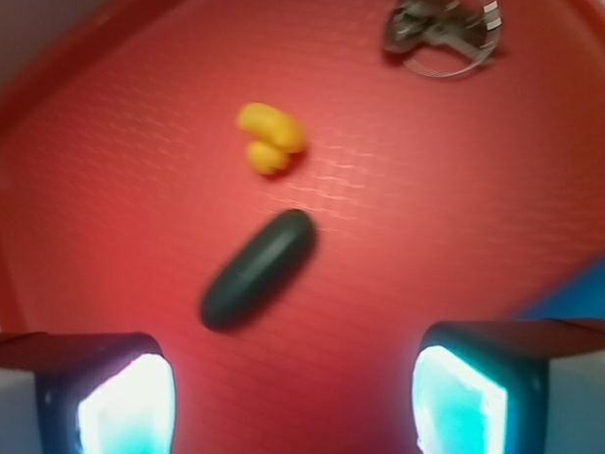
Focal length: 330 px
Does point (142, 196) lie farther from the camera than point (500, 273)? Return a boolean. true
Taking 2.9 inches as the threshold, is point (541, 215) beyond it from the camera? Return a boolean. true
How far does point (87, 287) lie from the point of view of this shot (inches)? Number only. 7.7
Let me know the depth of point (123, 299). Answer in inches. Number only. 7.5
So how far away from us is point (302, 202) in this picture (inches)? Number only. 7.3
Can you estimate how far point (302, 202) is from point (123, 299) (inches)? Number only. 4.9
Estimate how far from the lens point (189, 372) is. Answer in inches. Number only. 7.2
